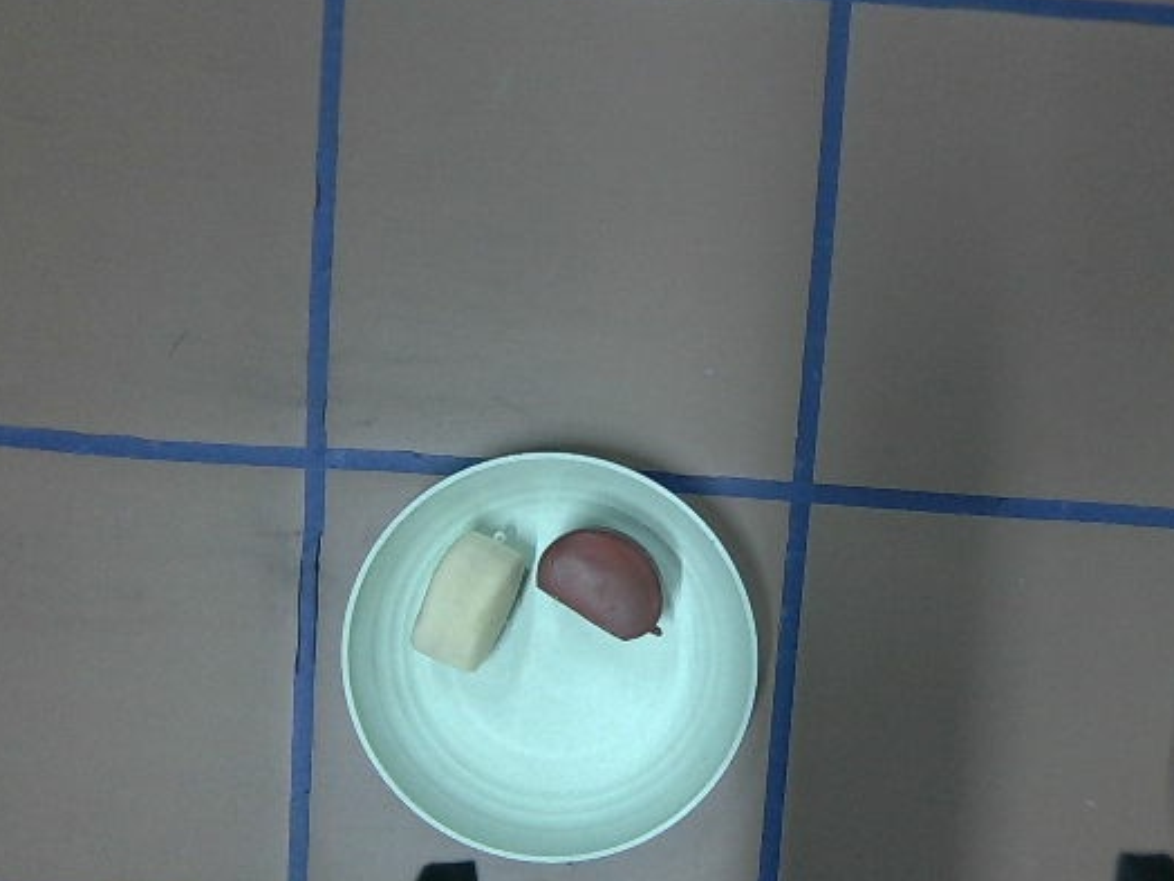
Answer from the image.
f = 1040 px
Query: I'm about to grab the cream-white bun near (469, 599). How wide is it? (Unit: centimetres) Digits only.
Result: 4.2
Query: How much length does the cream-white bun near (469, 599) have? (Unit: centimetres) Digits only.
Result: 6.6
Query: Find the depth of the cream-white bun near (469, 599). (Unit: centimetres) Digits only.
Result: 48.0
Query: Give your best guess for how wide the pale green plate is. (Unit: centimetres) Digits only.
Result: 20.1
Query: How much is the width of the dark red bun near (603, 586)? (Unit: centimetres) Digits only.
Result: 5.9
